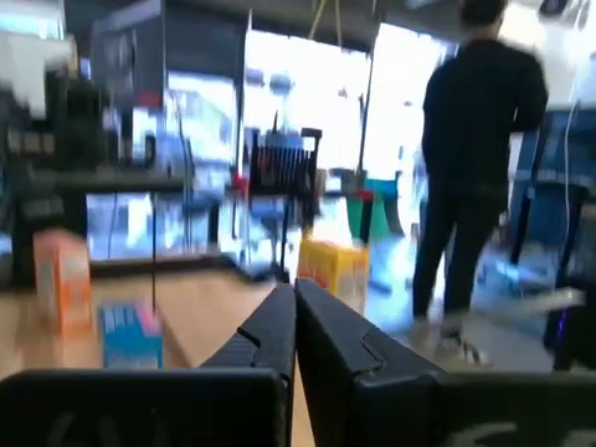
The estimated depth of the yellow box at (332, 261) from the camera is 41.6 centimetres.
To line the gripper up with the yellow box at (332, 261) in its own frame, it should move 6.7 centimetres to the right and 12.6 centimetres down.
